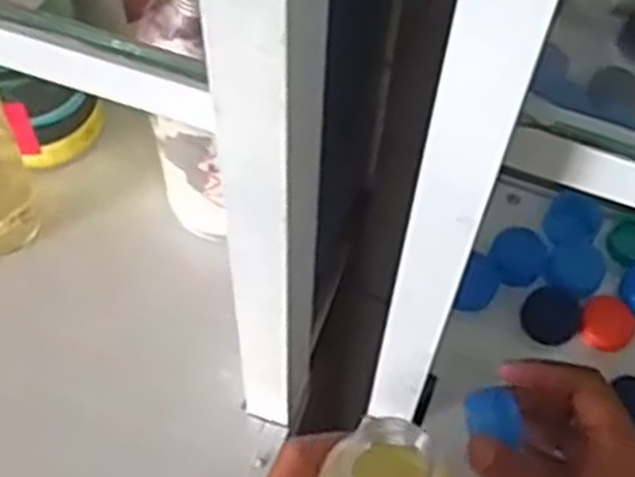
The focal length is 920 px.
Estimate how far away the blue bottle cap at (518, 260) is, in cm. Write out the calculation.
Endpoints: (487, 256), (549, 256)
Physical size ~ 3.5 cm
Size in pixels = 549 - 487 = 62 px
Depth = focal length * physical size / size in pixels = 920 * 3.5 / 62 = 51.9 cm
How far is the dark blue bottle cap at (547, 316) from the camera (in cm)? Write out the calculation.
Endpoints: (518, 316), (582, 316)
Physical size ~ 3.6 cm
Size in pixels = 582 - 518 = 64 px
Depth = focal length * physical size / size in pixels = 920 * 3.6 / 64 = 51.8 cm
